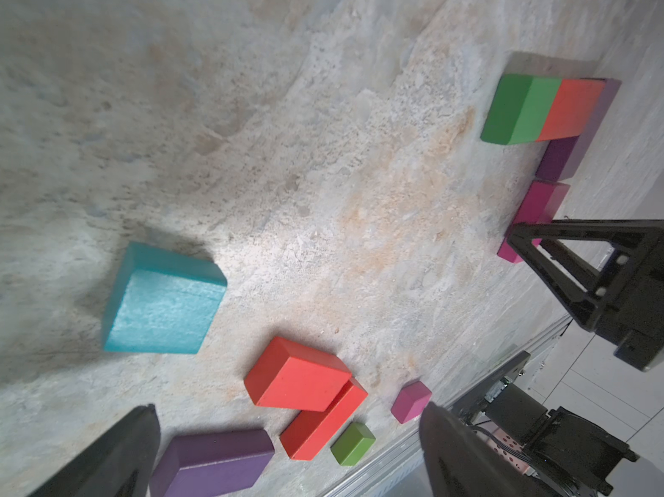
[request] Quick one: lateral offset from the jaws to the purple stem block at [210, 464]?
[reply] 39 mm to the left
[request] fingers -> the green square at [526, 94]: lateral, vertical, depth?
[reply] 112 mm to the right, 91 mm up, 90 mm forward
[request] In its own camera frame, must the tool tip rise or drop to point straight at the purple stem block at [210, 464]?
[reply] down
[request] Can you tell me the distance from the gripper's fingers to the teal block at [167, 293]?
[reply] approx. 55 mm
[request] How far forward must the end effector still travel before its fingertips draw even with the purple stem block at [210, 464]?
[reply] approx. 17 mm
